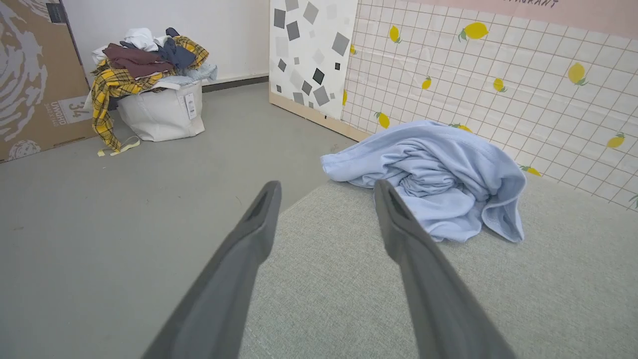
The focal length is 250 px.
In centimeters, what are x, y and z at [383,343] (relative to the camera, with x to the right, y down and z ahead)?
(5.4, 14.1, 19.6)

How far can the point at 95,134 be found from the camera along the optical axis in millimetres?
1129

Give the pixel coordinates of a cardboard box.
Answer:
[29, 75]

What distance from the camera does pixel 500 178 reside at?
279 mm

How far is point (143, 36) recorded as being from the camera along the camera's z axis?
0.95 meters

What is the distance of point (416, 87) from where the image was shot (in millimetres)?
989

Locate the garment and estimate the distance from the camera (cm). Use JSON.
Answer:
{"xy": [438, 180], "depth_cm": 29.9}

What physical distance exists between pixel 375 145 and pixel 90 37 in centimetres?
153.2

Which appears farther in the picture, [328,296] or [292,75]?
[292,75]

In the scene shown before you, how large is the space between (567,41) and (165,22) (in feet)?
5.76

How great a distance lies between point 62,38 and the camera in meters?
0.88

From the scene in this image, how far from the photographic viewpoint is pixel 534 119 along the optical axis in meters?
0.79

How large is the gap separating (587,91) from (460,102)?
1.153ft

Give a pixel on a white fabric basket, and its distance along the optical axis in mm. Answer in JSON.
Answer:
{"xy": [159, 112], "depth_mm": 1050}

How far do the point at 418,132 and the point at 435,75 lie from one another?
755 mm

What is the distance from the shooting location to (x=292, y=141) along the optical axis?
1.24 m

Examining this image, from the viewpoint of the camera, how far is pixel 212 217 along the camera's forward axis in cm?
78.6

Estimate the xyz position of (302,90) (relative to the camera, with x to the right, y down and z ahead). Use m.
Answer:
(-0.081, -0.445, 1.374)

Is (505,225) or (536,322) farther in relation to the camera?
(505,225)

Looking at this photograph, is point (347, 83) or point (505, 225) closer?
point (505, 225)
